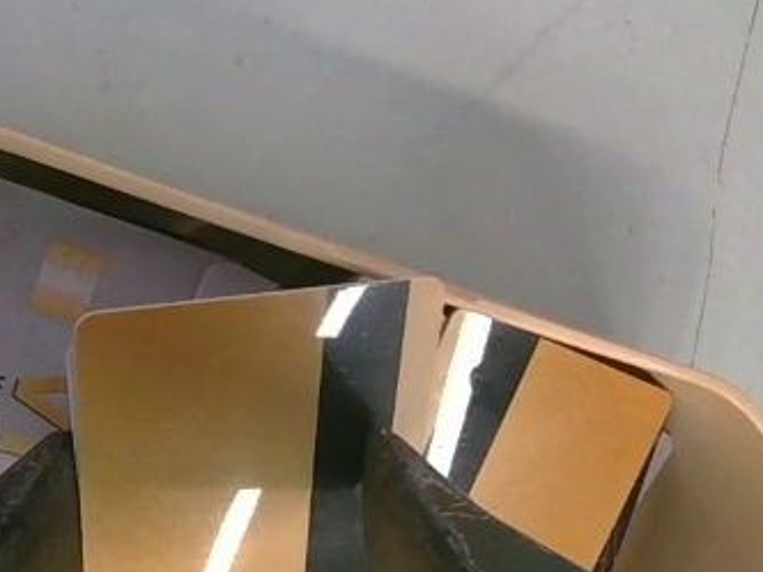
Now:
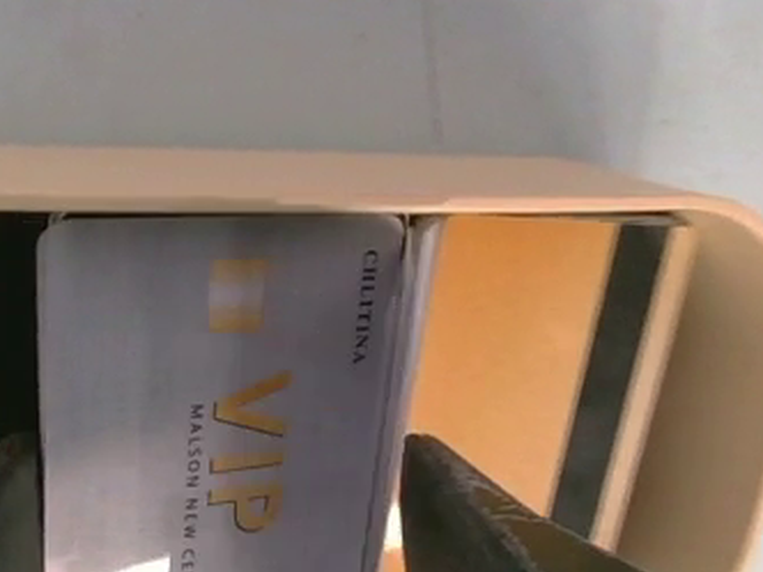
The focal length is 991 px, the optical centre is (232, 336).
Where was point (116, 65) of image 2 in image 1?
[476, 243]
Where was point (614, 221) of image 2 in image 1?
moved
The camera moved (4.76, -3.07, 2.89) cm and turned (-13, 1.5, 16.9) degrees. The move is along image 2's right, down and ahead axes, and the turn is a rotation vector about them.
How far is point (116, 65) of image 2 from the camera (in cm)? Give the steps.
Match in image 1: (476, 243)
Lens distortion: small
With the camera's turn undone = (476, 243) rotated by (13, -1.5, -16.9) degrees = (388, -57)
Parallax in x = 388 - 116 = 272 px
Pixels from centre = 388 - 232 = 156 px
Depth = (focal length · move right - pixels from centre · move ahead) / parallax = (991 · 4.76 - 156 · 2.89) / 272 = (4717.16 - 450.84) / 272 = 4266.32 / 272 = 15.7 cm
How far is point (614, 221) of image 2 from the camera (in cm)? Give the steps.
Match in image 1: it moved, so can't triangulate
Estimated depth ≈ 16.5 cm
